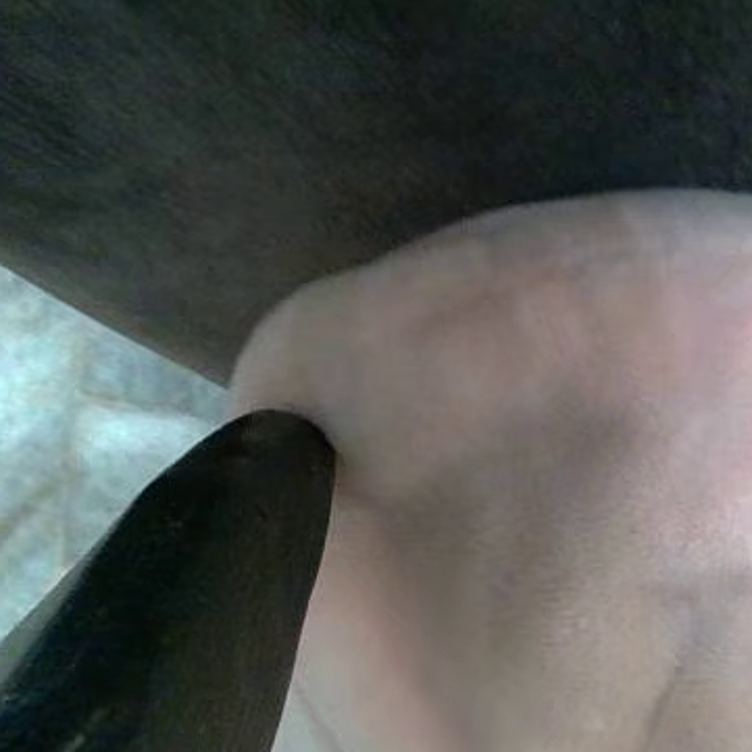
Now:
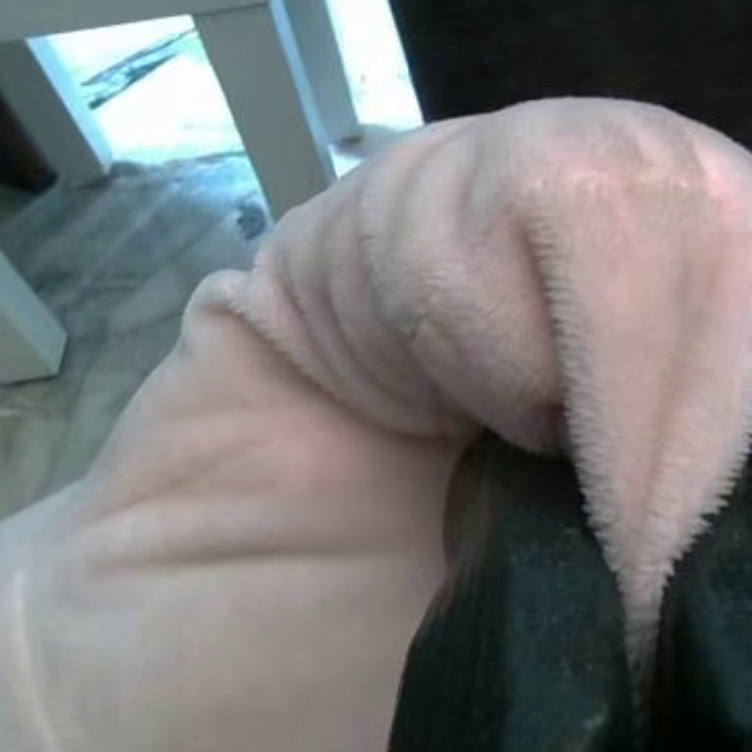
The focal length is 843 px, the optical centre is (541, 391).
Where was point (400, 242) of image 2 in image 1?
moved
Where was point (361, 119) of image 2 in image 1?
out of view
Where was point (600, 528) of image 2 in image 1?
moved
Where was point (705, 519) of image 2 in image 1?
moved
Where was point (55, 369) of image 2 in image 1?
out of view
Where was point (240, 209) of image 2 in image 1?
out of view
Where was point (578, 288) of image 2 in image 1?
moved
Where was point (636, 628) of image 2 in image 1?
moved
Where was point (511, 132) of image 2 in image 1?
moved
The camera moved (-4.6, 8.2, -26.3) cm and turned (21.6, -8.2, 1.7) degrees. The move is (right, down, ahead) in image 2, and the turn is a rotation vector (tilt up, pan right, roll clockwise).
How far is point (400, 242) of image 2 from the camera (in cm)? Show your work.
Match in image 1: it moved, so can't triangulate
Estimated depth: about 7.8 cm
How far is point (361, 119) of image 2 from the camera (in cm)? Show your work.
Match in image 1: out of view, so can't triangulate
Estimated depth: about 91.3 cm
